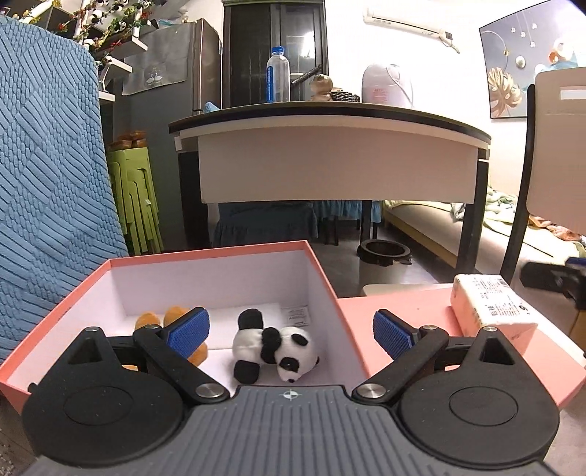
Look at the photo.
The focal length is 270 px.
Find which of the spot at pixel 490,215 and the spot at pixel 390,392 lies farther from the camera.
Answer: spot at pixel 490,215
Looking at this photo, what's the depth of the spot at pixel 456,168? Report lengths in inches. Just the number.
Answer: 22.1
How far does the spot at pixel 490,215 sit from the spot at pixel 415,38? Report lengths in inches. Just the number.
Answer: 76.1
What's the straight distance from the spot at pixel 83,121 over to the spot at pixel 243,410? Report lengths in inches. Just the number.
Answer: 19.6
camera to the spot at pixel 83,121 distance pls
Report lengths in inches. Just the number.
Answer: 12.8
